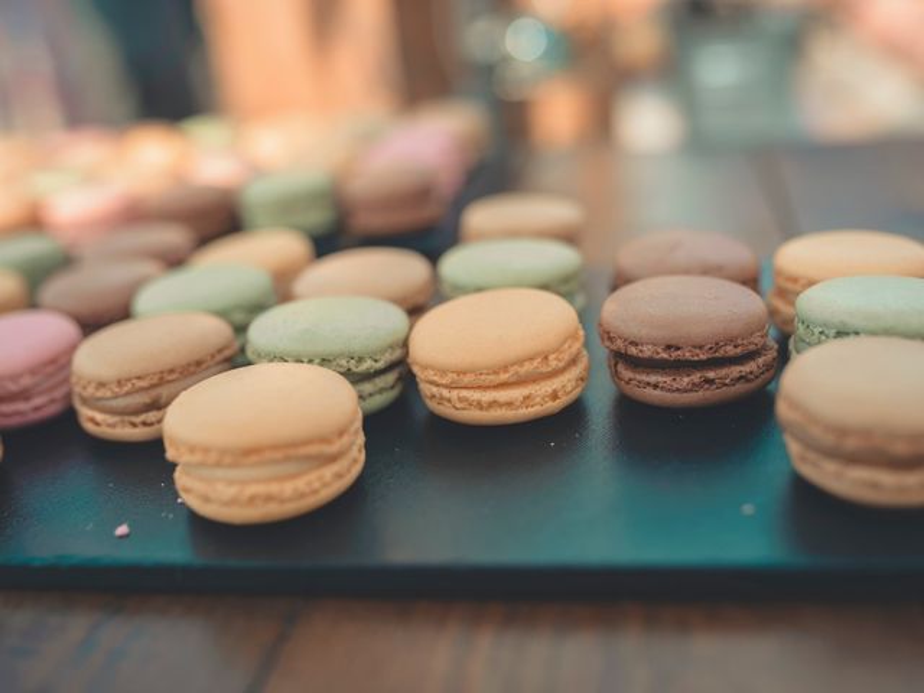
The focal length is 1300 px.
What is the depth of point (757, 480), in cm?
30.3
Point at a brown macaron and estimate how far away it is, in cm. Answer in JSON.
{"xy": [687, 341], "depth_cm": 32.5}
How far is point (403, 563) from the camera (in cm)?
28.8
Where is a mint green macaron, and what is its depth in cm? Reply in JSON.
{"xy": [338, 342], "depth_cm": 34.4}
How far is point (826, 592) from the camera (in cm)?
27.7
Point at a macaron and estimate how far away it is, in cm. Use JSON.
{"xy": [264, 442], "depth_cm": 30.2}
